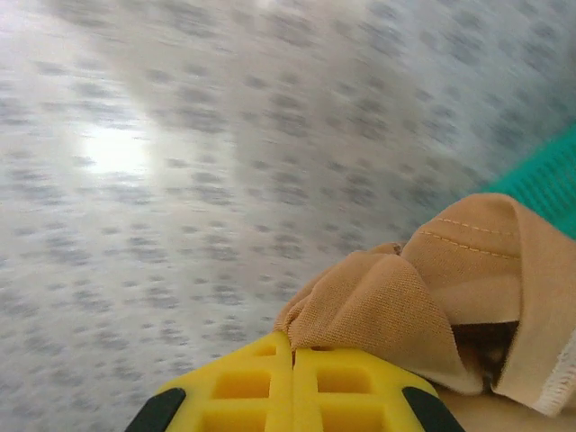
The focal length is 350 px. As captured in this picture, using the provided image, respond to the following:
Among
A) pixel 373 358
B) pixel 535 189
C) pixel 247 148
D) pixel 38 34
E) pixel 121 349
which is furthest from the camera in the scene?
pixel 121 349

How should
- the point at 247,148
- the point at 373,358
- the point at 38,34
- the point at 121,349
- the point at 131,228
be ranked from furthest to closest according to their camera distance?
the point at 121,349, the point at 131,228, the point at 247,148, the point at 38,34, the point at 373,358

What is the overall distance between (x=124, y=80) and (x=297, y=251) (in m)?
0.275

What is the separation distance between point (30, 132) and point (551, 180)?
1.890 feet

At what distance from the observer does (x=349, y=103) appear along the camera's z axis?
1.167ft

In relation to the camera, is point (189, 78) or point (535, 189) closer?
point (189, 78)

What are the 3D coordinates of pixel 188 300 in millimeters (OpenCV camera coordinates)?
(-138, 115, 481)

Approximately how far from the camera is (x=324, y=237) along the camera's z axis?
455 millimetres

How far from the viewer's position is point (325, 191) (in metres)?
0.413

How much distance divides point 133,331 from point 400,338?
1.666ft

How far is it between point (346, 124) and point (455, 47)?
5.02 inches

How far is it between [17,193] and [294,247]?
308 millimetres

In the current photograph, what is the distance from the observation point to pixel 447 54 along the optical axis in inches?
13.50

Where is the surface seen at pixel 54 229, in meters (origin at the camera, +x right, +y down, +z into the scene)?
(-0.259, 0.015, 0.384)

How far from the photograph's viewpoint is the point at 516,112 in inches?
15.52

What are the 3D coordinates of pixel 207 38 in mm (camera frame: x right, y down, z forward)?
(-70, -153, 300)

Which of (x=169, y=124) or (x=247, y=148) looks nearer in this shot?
(x=169, y=124)

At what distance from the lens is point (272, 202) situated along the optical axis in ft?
1.345

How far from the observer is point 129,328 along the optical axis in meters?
0.494

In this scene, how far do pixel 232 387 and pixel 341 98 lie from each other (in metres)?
0.328

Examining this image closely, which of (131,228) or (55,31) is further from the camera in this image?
(131,228)

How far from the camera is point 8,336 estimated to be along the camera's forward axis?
18.35 inches

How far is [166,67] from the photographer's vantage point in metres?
0.308
